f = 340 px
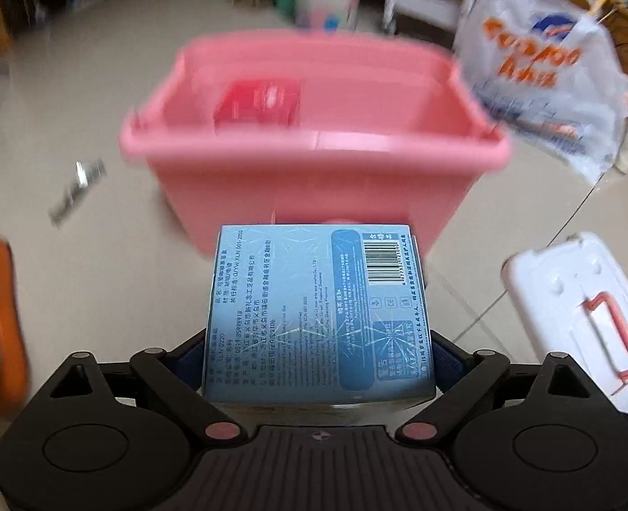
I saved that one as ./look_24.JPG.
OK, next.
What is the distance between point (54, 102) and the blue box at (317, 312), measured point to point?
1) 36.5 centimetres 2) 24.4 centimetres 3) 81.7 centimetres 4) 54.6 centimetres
3) 81.7 centimetres
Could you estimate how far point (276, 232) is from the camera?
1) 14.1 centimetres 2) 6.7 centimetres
1) 14.1 centimetres
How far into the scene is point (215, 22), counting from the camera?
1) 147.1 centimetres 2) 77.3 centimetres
2) 77.3 centimetres
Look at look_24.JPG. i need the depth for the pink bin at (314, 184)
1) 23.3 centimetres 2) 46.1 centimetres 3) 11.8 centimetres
1) 23.3 centimetres
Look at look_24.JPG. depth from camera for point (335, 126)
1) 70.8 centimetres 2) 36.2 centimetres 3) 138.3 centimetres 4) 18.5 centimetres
2) 36.2 centimetres
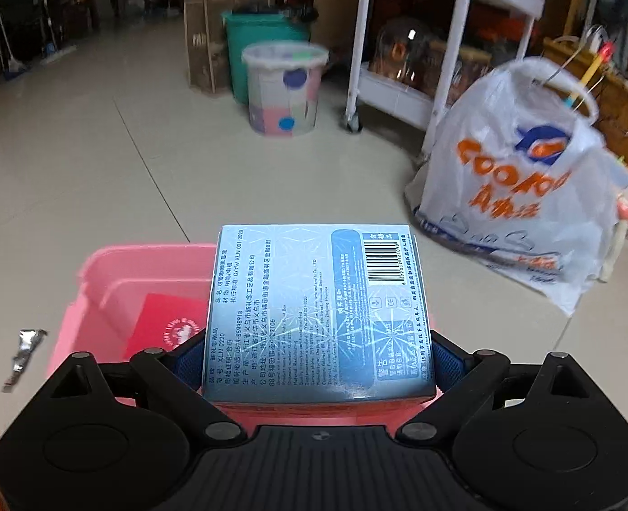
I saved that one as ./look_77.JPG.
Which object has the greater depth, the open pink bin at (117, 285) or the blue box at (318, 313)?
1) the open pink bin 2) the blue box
1) the open pink bin
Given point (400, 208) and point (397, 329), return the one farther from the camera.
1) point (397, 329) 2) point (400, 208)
2) point (400, 208)
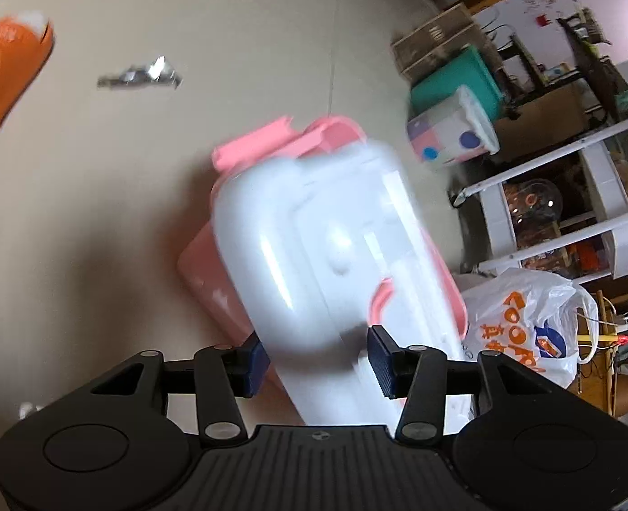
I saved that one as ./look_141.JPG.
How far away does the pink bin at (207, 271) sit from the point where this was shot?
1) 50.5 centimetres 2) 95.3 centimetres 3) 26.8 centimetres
3) 26.8 centimetres
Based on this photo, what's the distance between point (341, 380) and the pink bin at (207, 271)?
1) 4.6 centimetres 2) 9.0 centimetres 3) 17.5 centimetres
3) 17.5 centimetres
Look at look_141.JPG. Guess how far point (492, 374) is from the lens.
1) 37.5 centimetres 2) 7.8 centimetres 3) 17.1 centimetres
2) 7.8 centimetres
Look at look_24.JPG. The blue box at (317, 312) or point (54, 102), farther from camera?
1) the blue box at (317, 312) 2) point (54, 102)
2) point (54, 102)
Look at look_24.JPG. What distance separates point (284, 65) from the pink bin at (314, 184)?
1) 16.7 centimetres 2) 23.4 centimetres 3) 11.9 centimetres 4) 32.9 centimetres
1) 16.7 centimetres
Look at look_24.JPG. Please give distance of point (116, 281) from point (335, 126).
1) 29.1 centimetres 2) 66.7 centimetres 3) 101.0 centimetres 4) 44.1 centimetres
1) 29.1 centimetres
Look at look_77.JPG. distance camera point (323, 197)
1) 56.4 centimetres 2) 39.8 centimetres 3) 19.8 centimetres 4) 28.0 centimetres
1) 56.4 centimetres
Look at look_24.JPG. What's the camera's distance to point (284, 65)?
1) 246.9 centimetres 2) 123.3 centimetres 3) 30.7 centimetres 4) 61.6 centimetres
3) 30.7 centimetres
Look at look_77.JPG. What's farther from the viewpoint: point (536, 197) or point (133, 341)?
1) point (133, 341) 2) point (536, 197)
2) point (536, 197)
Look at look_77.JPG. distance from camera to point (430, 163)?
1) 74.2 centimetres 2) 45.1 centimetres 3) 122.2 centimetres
2) 45.1 centimetres
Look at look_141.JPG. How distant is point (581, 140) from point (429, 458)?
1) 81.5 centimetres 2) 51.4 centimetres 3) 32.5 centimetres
1) 81.5 centimetres
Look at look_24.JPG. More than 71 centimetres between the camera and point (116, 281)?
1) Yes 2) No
2) No
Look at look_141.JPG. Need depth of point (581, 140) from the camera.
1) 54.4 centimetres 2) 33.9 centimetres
1) 54.4 centimetres
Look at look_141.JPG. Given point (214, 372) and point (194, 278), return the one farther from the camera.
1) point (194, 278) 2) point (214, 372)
1) point (194, 278)
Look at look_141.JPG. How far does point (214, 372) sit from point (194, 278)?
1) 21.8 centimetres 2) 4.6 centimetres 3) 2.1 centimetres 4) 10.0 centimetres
1) 21.8 centimetres
